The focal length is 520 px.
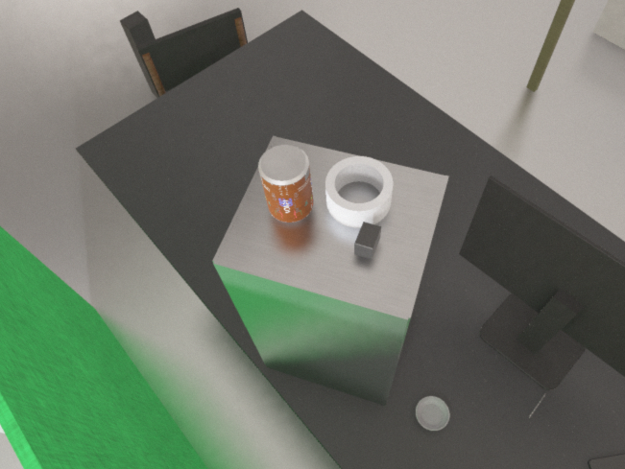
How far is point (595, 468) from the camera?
1.125 meters

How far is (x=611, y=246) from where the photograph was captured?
140.7 centimetres

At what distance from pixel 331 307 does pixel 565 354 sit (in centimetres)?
77.6

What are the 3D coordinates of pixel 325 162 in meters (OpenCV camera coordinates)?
(0.023, -0.123, 0.885)

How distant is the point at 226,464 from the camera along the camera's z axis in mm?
1975

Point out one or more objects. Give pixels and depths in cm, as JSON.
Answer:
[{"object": "block", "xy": [367, 240], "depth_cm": 76.2}, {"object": "can", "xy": [286, 182], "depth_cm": 73.5}, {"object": "bowl", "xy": [432, 413], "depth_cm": 121.1}]

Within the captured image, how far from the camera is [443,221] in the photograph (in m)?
1.481

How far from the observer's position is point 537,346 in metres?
1.228

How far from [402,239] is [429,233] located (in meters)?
0.043

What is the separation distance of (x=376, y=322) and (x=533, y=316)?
70.9 cm

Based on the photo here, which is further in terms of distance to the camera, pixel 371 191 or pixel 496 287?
pixel 496 287

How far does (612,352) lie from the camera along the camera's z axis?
1.067 m

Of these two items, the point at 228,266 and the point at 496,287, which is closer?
the point at 228,266

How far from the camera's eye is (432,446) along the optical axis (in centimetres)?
117.8

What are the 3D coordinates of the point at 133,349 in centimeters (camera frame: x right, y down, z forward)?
(-77.6, 50.1, 223.7)

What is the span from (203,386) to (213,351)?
0.151m

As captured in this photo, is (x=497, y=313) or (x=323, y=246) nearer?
(x=323, y=246)

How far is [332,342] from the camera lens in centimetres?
94.2
